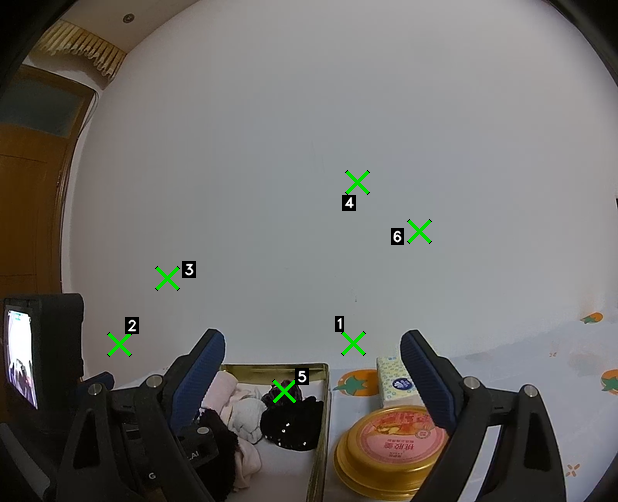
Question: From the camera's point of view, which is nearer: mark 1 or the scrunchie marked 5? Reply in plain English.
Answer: Going with the scrunchie marked 5.

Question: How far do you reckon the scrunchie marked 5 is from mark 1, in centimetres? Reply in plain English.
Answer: Looks like 16.1 cm.

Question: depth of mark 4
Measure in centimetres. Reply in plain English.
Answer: About 37.0 cm.

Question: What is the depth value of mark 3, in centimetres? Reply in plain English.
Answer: Depth: 48.0 cm.

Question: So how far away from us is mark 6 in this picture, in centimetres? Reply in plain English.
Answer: Close to 35.0 cm.

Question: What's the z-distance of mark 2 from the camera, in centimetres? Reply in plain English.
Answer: The camera is 56.3 cm from mark 2.

